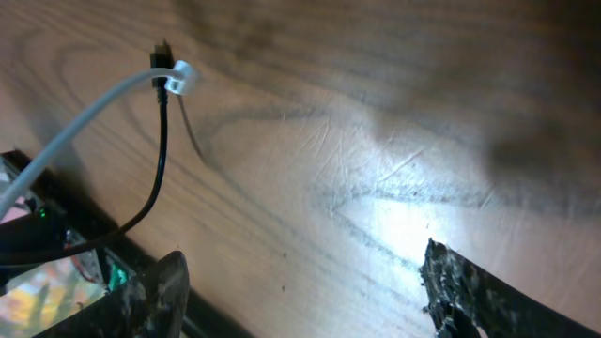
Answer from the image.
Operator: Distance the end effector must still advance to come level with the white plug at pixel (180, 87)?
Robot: around 12.8 cm
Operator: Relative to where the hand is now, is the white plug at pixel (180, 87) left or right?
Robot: left
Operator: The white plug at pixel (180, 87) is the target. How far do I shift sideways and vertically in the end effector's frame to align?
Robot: left: 7.7 cm; up: 3.7 cm
